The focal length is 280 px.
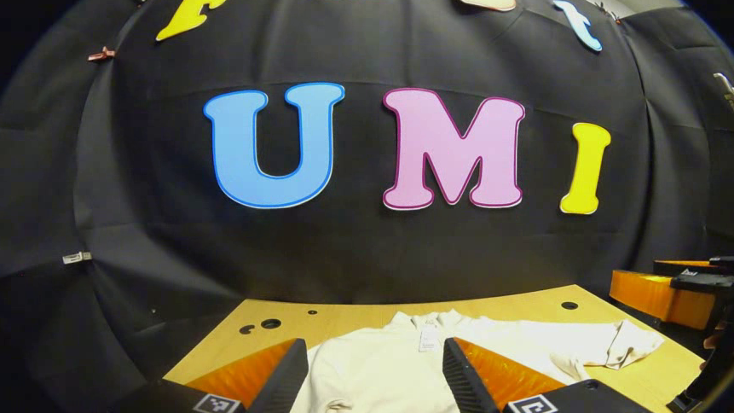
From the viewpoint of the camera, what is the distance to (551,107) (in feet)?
1.91

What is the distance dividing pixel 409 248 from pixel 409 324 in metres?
0.21

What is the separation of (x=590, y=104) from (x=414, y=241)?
2.427 feet

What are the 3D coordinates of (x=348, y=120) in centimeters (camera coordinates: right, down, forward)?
(-4.4, -22.2, 59.4)

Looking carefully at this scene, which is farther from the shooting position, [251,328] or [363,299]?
[363,299]

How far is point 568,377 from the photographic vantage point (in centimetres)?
29.1

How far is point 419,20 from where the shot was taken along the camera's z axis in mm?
562

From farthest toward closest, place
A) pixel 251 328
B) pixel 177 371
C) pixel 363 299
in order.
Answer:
pixel 363 299 > pixel 251 328 > pixel 177 371

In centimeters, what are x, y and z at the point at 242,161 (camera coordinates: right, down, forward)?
(-29.8, -12.4, 59.9)

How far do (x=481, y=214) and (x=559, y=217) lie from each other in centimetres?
25.2

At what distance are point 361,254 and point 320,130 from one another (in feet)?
1.14

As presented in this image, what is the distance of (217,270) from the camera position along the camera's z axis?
673mm

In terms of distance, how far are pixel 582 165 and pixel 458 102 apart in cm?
41.7

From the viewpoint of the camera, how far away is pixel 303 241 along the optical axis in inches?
25.52

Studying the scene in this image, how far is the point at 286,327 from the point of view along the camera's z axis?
58.4 cm

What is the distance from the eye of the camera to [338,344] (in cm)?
47.3

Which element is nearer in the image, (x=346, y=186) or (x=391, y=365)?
(x=391, y=365)

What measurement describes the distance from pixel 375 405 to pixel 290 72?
2.615 feet

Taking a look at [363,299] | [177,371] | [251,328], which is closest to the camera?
[177,371]

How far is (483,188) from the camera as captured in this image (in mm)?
595

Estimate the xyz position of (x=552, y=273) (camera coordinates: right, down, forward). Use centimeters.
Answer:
(55.1, 21.8, 65.0)

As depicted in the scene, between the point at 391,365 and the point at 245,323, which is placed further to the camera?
the point at 245,323

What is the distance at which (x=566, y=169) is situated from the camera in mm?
596
